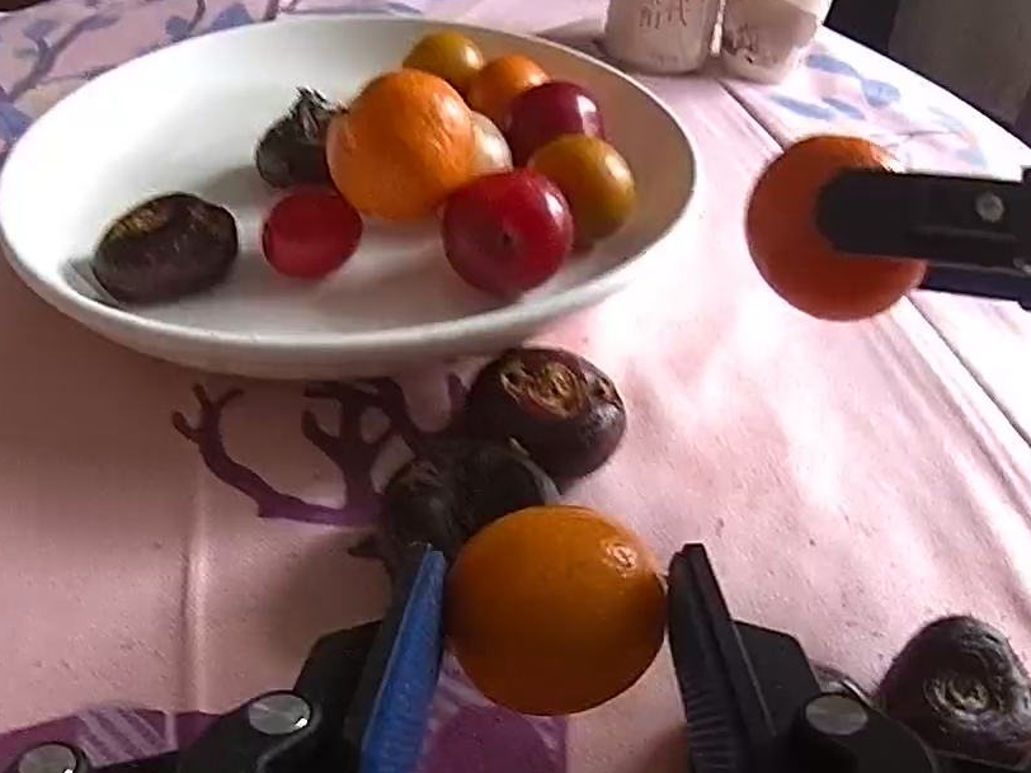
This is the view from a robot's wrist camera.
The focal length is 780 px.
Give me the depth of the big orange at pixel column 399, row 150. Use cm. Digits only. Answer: 20.9
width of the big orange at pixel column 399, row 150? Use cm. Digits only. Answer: 4.5
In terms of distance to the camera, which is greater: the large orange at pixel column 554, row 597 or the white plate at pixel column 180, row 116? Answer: white plate
